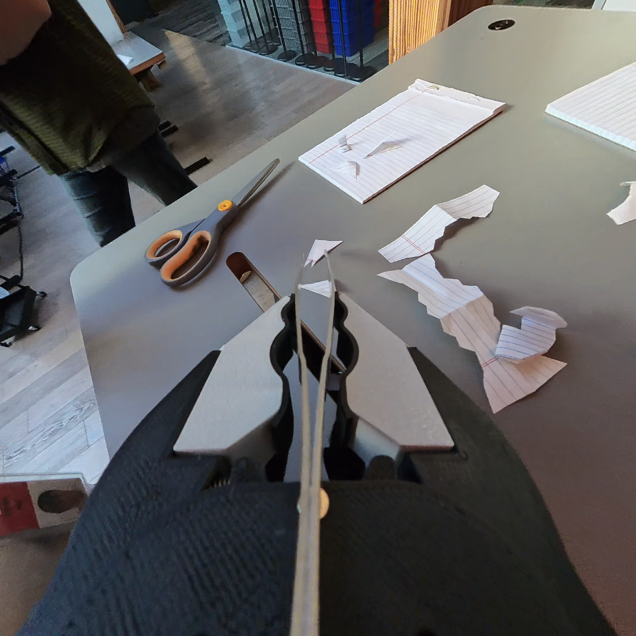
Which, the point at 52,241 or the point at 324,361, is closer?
the point at 324,361

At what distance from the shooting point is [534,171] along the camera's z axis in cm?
24.8

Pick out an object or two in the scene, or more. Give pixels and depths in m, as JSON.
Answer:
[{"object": "lined notepad", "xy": [406, 137], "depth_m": 0.309}, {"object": "table", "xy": [251, 279], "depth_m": 0.262}]

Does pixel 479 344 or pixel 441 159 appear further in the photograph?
pixel 441 159

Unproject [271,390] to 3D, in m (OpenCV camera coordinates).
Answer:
(-0.014, 0.021, 0.079)

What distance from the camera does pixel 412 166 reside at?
0.930 ft

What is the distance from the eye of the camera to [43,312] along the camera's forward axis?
1930 millimetres

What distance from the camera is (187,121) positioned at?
306.6cm

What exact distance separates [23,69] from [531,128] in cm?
90.9

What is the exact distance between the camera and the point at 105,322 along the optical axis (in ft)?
0.897

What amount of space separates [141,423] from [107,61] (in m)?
0.926

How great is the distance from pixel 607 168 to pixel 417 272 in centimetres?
19.3

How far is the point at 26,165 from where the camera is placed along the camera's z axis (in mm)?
3495

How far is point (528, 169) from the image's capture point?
0.819 ft

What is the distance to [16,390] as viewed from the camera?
5.317 ft

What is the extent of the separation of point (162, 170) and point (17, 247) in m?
2.810

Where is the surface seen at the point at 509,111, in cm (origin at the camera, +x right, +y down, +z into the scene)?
(21.2, -22.9, 29.6)
